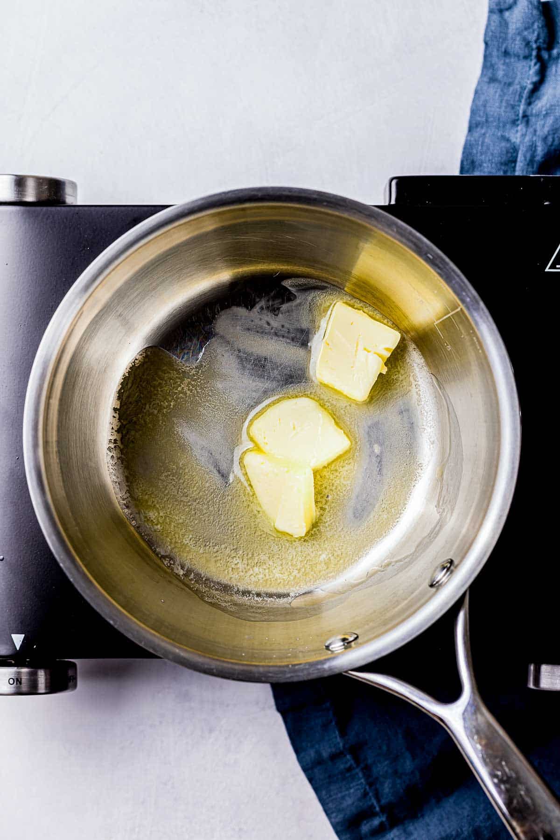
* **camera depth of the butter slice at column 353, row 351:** 38.4 centimetres
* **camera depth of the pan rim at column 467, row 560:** 32.7 centimetres
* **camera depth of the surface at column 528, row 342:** 37.0 centimetres
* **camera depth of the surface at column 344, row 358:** 38.7 centimetres
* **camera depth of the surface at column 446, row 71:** 44.8 centimetres
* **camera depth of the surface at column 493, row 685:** 41.0 centimetres
